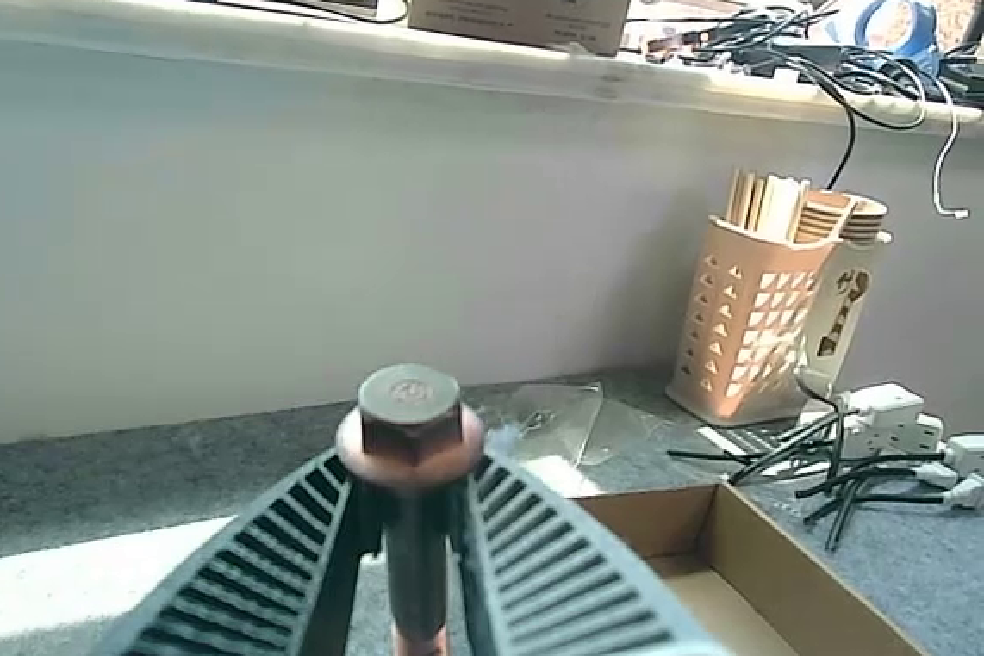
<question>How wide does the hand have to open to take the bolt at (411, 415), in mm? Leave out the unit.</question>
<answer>16</answer>
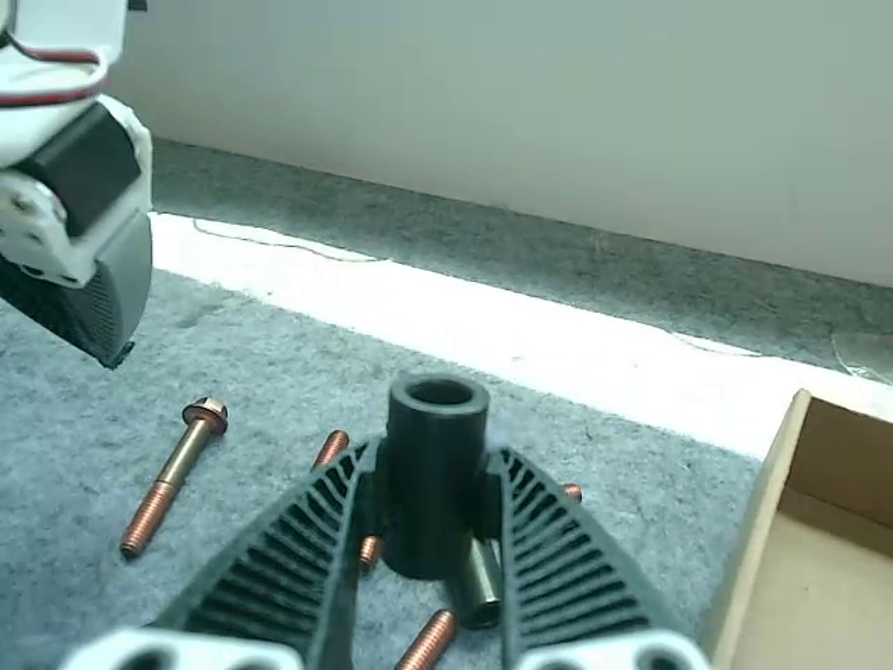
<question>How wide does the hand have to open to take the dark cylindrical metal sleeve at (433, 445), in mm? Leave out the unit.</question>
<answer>16</answer>
